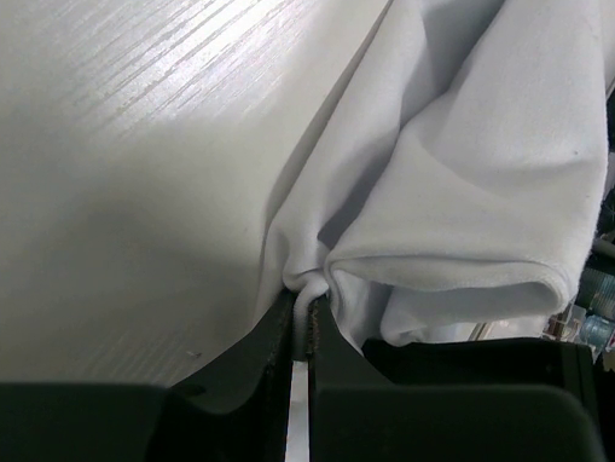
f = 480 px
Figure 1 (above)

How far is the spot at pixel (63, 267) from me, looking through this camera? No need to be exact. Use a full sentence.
The depth of the spot at pixel (63, 267) is 9 cm.
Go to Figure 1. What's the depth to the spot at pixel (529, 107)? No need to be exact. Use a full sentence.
The spot at pixel (529, 107) lies at roughly 16 cm from the camera.
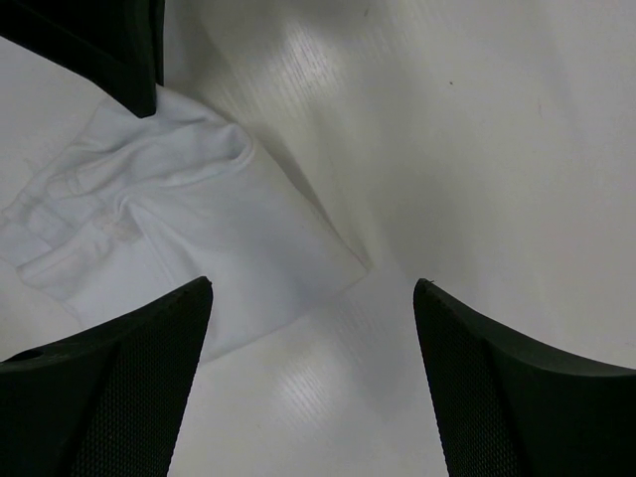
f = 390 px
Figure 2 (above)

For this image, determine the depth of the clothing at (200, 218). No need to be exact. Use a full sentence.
Seen from the camera, the clothing at (200, 218) lies at a depth of 24 cm.
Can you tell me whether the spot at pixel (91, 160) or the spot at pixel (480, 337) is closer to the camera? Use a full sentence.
In the depth comparison of the spot at pixel (91, 160) and the spot at pixel (480, 337), the closer one is the spot at pixel (480, 337).
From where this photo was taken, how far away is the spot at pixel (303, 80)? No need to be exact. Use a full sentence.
The spot at pixel (303, 80) has a depth from the camera of 24 cm.
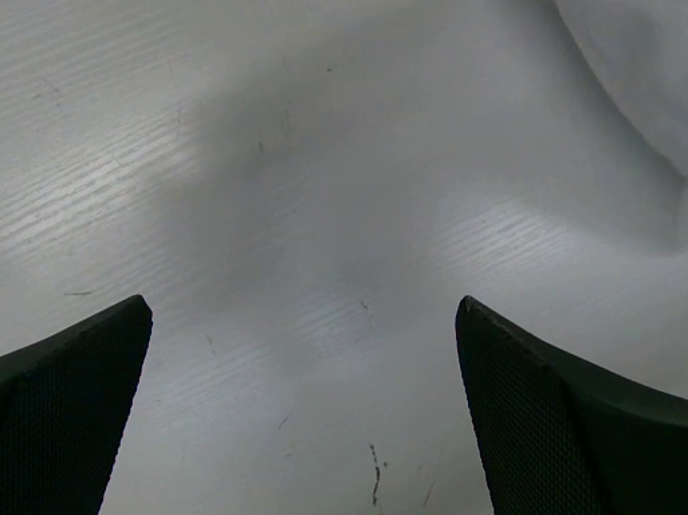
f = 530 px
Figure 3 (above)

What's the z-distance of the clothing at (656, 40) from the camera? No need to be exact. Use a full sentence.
The distance from the camera to the clothing at (656, 40) is 30 cm.
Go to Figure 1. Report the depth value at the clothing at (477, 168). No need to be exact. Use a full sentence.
The clothing at (477, 168) is at a depth of 15 cm.
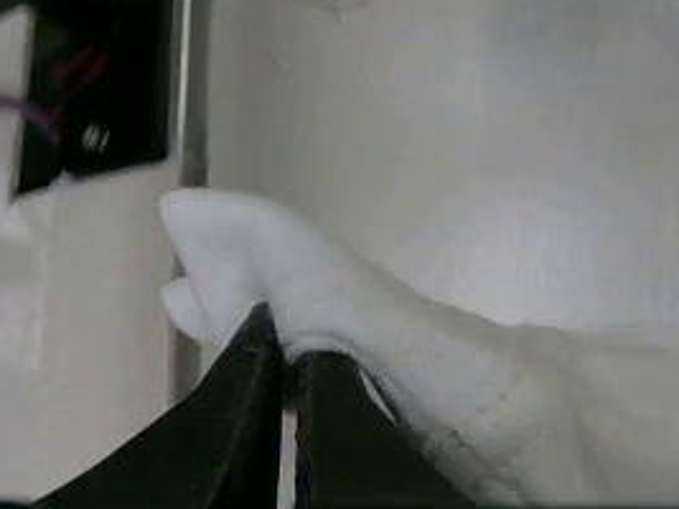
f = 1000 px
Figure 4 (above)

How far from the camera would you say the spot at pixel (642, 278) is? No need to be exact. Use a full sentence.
The photo places the spot at pixel (642, 278) at a depth of 35 cm.
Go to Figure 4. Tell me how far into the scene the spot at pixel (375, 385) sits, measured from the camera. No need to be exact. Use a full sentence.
The spot at pixel (375, 385) appears at a camera distance of 13 cm.
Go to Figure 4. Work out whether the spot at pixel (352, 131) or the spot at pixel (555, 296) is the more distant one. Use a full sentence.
Of the pair the spot at pixel (352, 131) and the spot at pixel (555, 296), the one farther out is the spot at pixel (352, 131).
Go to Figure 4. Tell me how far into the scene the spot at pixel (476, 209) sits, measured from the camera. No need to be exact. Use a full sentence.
Seen from the camera, the spot at pixel (476, 209) lies at a depth of 39 cm.
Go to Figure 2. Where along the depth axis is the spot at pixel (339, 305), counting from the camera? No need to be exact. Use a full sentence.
In camera coordinates, the spot at pixel (339, 305) has a depth of 29 cm.
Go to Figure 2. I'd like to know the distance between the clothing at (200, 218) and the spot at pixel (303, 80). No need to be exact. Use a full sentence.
The segment joining the clothing at (200, 218) and the spot at pixel (303, 80) has a length of 11 cm.
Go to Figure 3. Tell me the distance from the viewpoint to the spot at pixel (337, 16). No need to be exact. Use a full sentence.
Measured from the camera, the spot at pixel (337, 16) is 25 cm away.
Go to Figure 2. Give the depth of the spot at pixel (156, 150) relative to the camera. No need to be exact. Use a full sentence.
Relative to the camera, the spot at pixel (156, 150) sits at a depth of 23 cm.
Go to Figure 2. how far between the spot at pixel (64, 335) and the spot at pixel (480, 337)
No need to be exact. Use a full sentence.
The estimated distance from the spot at pixel (480, 337) to the spot at pixel (64, 335) is 33 cm.
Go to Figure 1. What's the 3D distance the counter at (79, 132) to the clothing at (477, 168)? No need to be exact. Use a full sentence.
Measured in 3D, the distance from the counter at (79, 132) to the clothing at (477, 168) is 12 cm.
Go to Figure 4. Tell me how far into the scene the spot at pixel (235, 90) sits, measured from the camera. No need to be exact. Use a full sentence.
The depth of the spot at pixel (235, 90) is 47 cm.
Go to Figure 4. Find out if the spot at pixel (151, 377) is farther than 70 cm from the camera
No
